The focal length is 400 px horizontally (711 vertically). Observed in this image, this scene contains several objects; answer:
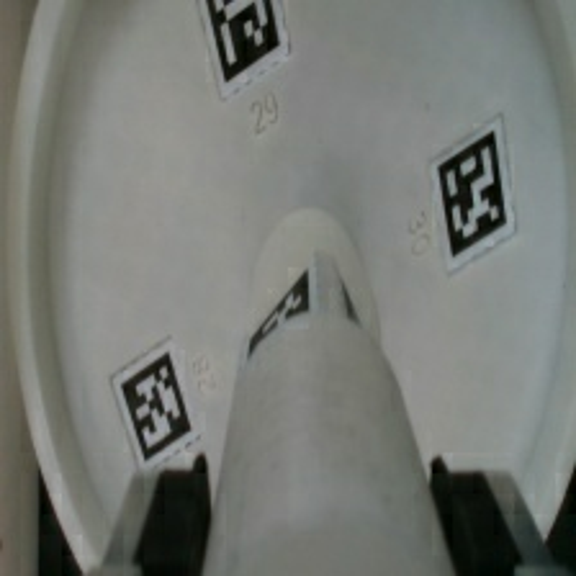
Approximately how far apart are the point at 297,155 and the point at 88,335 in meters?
0.083

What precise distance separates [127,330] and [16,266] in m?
0.036

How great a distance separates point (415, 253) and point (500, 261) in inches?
1.24

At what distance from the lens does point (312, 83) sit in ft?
0.445

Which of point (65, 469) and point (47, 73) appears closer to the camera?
point (47, 73)

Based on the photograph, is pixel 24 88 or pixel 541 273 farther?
pixel 541 273

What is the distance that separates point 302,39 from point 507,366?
0.104 m

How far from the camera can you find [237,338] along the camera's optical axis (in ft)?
0.491

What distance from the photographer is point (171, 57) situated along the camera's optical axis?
0.132 metres

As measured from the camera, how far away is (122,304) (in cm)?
14.5

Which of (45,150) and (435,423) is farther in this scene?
(435,423)

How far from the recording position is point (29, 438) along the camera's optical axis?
149 mm

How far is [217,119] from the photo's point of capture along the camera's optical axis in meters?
0.136

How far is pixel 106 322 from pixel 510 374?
0.496ft

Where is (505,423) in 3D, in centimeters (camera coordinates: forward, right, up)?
(16.0, 8.4, -3.1)

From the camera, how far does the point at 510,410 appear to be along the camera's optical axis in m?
0.159

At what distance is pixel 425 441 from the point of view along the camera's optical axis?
16.1 centimetres

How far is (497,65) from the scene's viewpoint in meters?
0.139

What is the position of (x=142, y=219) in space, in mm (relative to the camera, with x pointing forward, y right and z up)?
(140, -52, 12)

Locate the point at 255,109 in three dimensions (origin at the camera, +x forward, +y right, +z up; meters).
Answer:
(0.136, -0.012, 0.033)

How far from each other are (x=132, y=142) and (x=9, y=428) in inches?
2.74
